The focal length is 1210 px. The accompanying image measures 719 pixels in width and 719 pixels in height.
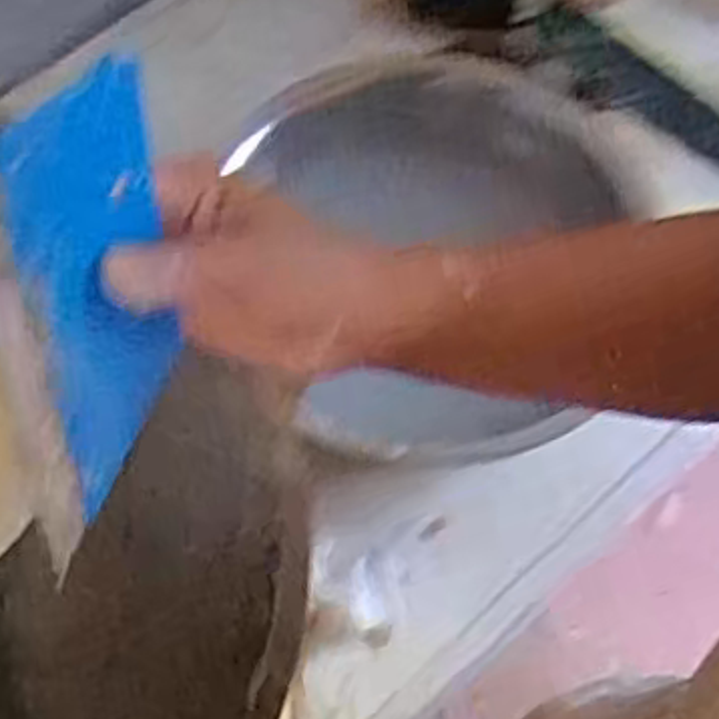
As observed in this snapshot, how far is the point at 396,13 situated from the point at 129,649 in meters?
0.708

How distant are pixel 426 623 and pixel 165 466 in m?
0.372

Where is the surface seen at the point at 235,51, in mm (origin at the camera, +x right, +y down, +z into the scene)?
(-109, -270, 1067)

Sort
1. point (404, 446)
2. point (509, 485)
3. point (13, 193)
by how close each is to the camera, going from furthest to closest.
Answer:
point (509, 485), point (404, 446), point (13, 193)

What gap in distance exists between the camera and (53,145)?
0.355m

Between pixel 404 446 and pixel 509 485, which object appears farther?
pixel 509 485

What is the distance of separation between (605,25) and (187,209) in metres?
0.737

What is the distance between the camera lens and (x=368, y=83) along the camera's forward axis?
0.945 metres

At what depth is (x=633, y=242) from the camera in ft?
1.600

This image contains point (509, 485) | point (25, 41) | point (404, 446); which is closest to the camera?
point (404, 446)

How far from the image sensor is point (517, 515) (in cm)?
91.3

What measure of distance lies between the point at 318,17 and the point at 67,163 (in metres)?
0.754

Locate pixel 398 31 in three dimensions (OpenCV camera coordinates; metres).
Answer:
(0.034, -0.289, 1.083)

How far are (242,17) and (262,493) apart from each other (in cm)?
60.5

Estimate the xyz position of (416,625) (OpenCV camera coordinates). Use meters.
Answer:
(0.042, 0.194, 0.876)

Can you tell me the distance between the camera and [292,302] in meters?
0.436

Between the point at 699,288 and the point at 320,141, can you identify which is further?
the point at 320,141

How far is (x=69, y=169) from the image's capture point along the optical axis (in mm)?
366

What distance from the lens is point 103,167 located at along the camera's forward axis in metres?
0.380

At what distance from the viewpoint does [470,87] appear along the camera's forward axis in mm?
965

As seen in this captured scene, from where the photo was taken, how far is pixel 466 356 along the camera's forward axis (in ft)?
1.577

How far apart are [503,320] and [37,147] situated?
20.3cm

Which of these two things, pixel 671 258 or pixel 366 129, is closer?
pixel 671 258
